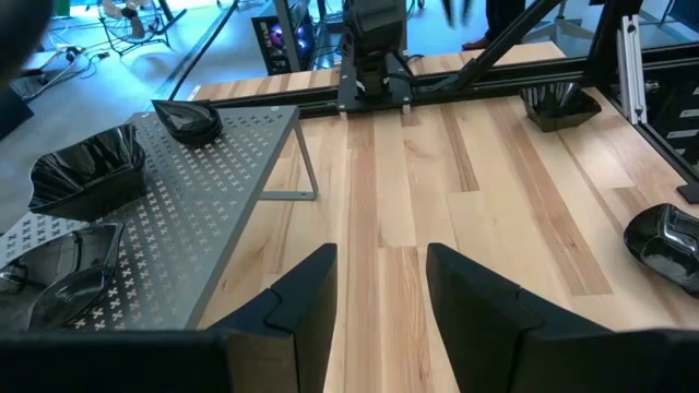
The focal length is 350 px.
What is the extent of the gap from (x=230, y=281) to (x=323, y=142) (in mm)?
265

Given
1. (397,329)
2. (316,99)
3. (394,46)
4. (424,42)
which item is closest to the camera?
(397,329)

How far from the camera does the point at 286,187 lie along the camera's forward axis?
50.5cm

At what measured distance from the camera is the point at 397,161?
1.670 ft

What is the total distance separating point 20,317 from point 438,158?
1.480ft

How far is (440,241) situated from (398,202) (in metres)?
0.08

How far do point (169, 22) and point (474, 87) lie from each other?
4.25 meters

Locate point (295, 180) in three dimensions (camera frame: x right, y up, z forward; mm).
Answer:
(-81, 28, 512)

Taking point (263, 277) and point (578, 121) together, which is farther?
point (578, 121)

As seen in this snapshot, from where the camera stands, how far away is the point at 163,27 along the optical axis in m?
3.68

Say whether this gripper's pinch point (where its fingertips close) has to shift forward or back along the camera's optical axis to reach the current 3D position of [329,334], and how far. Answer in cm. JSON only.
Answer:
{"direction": "back", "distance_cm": 1.9}

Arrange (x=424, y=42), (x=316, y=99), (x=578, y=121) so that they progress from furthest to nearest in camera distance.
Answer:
(x=424, y=42) > (x=316, y=99) > (x=578, y=121)

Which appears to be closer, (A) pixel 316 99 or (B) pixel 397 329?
(B) pixel 397 329

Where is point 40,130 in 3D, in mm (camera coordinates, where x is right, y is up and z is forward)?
(-2311, 519, 2601)

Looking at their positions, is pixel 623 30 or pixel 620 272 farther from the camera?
pixel 623 30

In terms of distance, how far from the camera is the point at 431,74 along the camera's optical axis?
63.1 cm

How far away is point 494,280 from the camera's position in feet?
0.26

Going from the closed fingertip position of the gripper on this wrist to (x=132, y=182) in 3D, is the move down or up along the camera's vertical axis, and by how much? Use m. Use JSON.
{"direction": "up", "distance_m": 0.034}

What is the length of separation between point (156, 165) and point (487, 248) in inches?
13.91

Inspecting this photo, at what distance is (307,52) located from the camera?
220.8 centimetres

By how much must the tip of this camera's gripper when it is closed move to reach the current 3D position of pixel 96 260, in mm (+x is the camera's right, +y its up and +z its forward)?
(-179, -21, 123)

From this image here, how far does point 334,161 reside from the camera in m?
0.53

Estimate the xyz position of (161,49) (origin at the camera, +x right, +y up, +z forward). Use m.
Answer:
(-1.893, 1.494, 3.479)

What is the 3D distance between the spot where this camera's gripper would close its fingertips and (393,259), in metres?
0.29

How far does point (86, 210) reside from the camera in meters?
0.29

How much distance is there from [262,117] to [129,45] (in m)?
4.08

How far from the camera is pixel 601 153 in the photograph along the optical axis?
1.513 ft
